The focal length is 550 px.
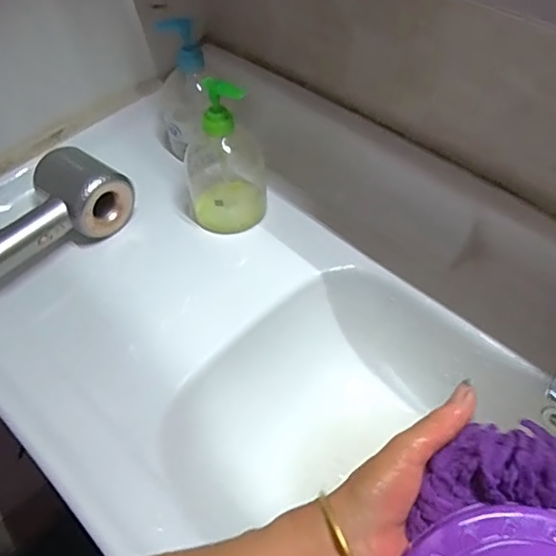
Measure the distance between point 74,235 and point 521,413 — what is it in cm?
49.4

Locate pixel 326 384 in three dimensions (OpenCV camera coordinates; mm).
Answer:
(54, 118, 606)

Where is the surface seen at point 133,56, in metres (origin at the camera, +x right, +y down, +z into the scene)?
(-0.183, -0.279, 0.693)

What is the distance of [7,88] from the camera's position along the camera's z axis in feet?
1.99

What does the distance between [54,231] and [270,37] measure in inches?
14.82

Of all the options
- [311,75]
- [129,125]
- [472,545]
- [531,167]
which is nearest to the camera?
[472,545]

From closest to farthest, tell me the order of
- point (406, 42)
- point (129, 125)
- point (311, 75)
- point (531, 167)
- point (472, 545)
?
point (472, 545)
point (531, 167)
point (406, 42)
point (129, 125)
point (311, 75)

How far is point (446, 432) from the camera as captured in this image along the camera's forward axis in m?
0.33

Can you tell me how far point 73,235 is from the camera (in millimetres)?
605

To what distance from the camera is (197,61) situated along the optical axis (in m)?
0.61

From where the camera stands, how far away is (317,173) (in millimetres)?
628

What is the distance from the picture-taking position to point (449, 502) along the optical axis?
326 mm

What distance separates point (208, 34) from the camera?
2.364ft

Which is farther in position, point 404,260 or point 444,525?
point 404,260

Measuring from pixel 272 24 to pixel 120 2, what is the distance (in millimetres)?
187

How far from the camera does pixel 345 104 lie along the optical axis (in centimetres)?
63.1

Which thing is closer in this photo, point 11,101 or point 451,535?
point 451,535

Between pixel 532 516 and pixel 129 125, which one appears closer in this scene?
pixel 532 516

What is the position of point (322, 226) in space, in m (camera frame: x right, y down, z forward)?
(0.052, -0.059, 0.630)

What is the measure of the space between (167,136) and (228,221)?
15.6 cm

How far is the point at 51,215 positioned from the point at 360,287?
33.2 centimetres

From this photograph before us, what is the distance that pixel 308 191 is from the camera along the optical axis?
0.63m

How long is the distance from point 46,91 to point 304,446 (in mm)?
501
